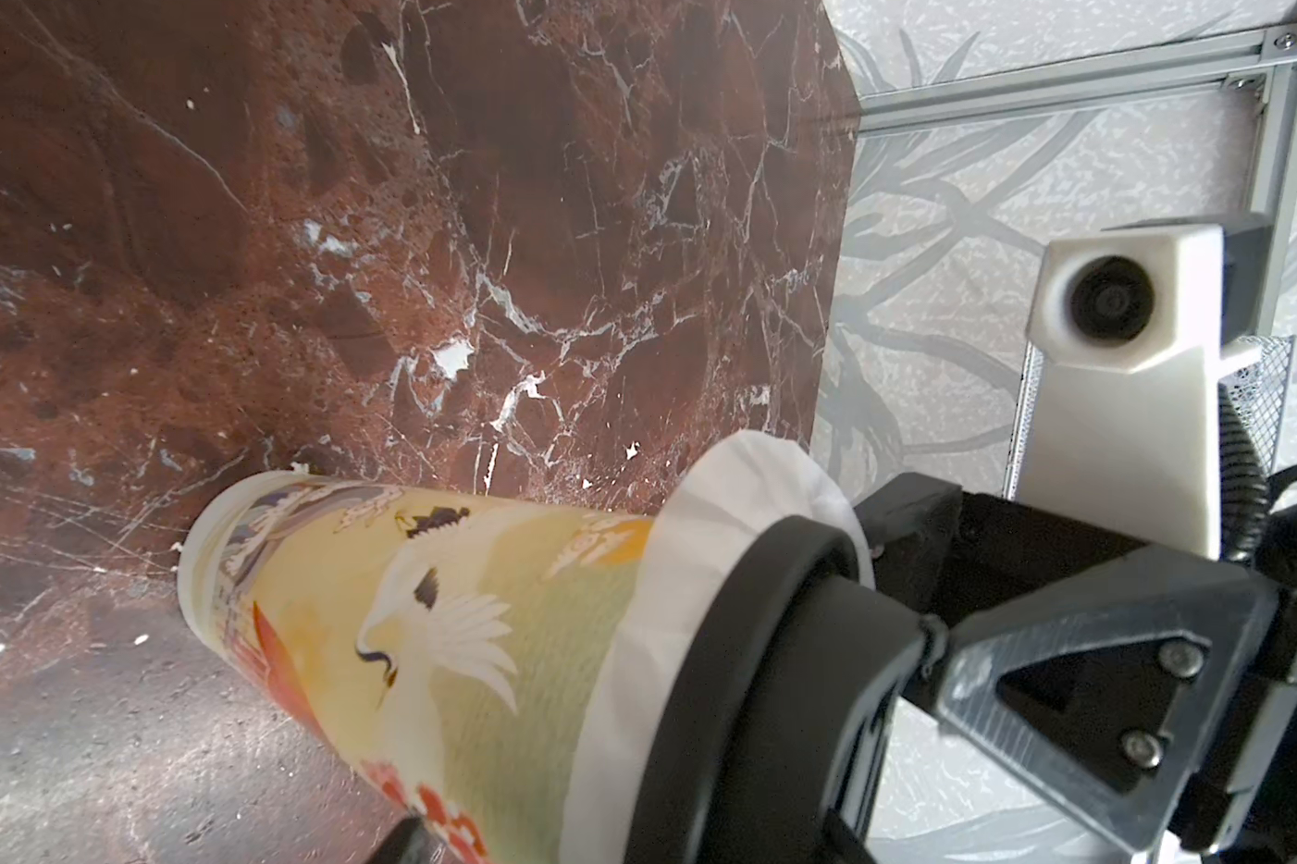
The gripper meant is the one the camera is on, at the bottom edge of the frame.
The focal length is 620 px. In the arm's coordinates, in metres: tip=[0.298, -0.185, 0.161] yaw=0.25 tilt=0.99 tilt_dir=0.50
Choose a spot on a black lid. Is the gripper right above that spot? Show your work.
Black lid: pixel (757, 760)
Going straight down, the gripper lands at: (256, 654)
Error right in the picture ≈ 0.002 m
Error up in the picture ≈ 0.023 m (as if seen from straight overhead; perspective puts the point's pixel below the landing spot)
Picture right, in the arm's axes = (cos(yaw), sin(yaw)) = (cos(0.25), sin(0.25)) = (0.969, 0.247)
Picture up, in the arm's axes = (-sin(yaw), cos(yaw)) = (-0.247, 0.969)
Move = error right * picture right + error up * picture up = 0.002 * (0.969, 0.247) + 0.023 * (-0.247, 0.969) = (-0.004, 0.023) m
Goal = tip + move = (0.298, -0.185) + (-0.004, 0.023) = (0.294, -0.162) m
Distance to move = sqrt((-0.004)^2 + 0.023^2) = 0.023 m
Lined up (within 0.02 m)? 0.023 >= 0.02, so no
